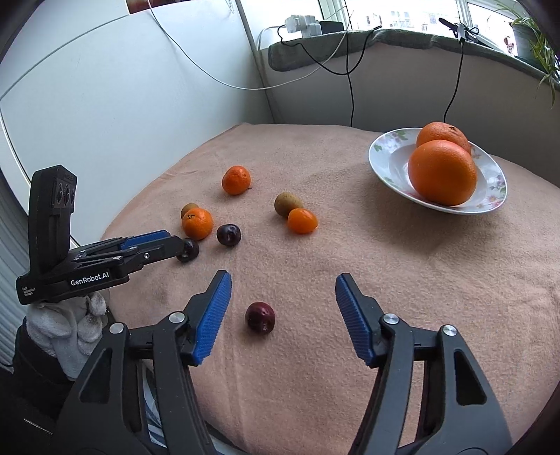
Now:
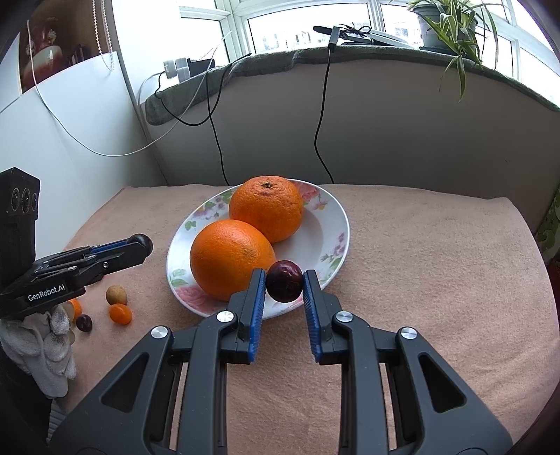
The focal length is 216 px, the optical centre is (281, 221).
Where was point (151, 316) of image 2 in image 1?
[345, 223]
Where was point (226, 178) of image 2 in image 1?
hidden
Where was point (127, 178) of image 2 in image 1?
[241, 114]
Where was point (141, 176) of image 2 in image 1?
[255, 114]
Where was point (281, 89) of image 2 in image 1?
[419, 63]
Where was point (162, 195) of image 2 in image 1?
[302, 129]
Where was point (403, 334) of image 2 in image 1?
on the gripper
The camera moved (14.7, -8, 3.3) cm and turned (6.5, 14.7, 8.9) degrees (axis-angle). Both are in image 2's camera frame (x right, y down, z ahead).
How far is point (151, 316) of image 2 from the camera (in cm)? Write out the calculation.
In image 1: (345, 223)
Lens distortion: too large to triangulate
Depth by eye ≈ 18.0 cm
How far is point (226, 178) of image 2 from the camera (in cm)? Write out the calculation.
In image 1: hidden, so can't triangulate
Depth by eye ≈ 51.3 cm
